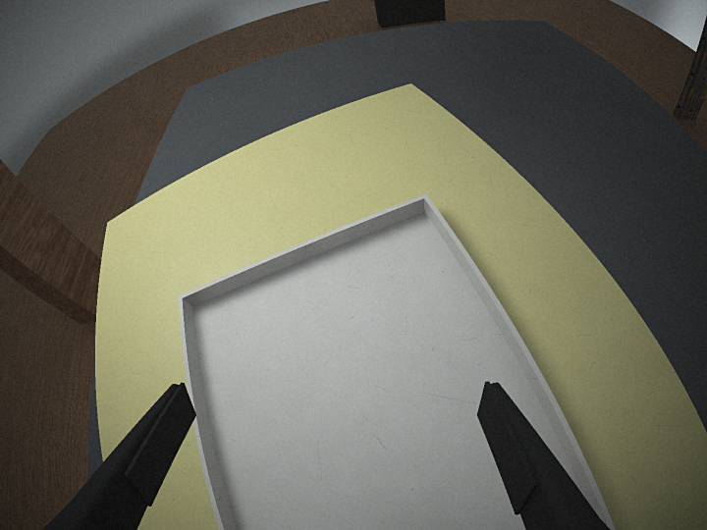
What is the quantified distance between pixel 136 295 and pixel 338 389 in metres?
0.23

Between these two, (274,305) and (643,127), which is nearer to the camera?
(274,305)

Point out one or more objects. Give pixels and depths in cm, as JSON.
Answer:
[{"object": "tray", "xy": [361, 384], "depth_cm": 20.5}]

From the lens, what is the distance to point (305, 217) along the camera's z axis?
0.965 ft

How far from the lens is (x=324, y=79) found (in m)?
0.44

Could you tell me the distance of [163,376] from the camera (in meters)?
0.23

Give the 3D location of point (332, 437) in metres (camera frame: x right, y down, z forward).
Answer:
(-0.013, 0.107, 0.189)

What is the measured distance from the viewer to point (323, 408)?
0.656 feet

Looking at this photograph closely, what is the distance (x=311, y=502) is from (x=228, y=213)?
26.7cm

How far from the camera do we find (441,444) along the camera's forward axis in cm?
17.6

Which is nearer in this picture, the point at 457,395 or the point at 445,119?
the point at 457,395

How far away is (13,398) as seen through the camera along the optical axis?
100.2cm

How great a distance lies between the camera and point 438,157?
30.8 centimetres

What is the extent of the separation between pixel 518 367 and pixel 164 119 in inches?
105.71

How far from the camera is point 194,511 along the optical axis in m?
0.17

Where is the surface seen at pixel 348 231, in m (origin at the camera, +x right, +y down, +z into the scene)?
(-0.004, -0.026, 0.257)

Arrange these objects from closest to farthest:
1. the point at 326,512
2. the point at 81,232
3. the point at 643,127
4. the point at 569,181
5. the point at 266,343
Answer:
the point at 326,512, the point at 266,343, the point at 569,181, the point at 643,127, the point at 81,232

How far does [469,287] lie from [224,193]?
263mm
